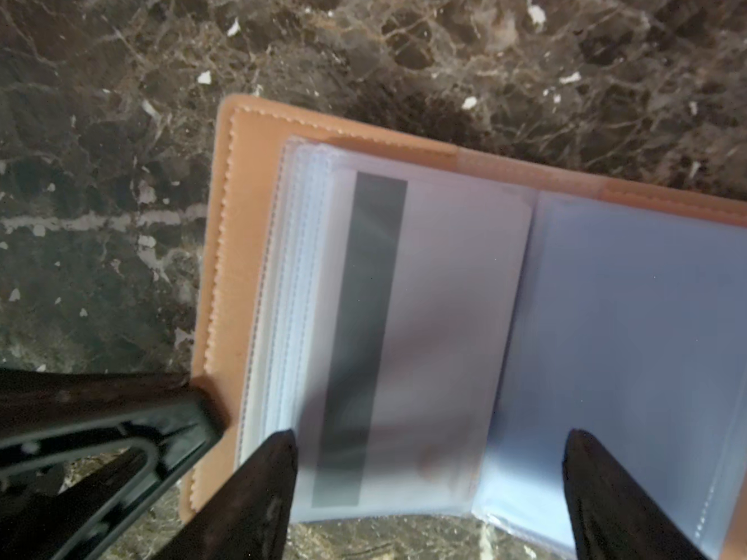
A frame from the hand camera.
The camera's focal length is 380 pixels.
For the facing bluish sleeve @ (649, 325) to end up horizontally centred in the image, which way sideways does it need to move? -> Left
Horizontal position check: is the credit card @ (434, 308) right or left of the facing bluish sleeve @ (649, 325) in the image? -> Left
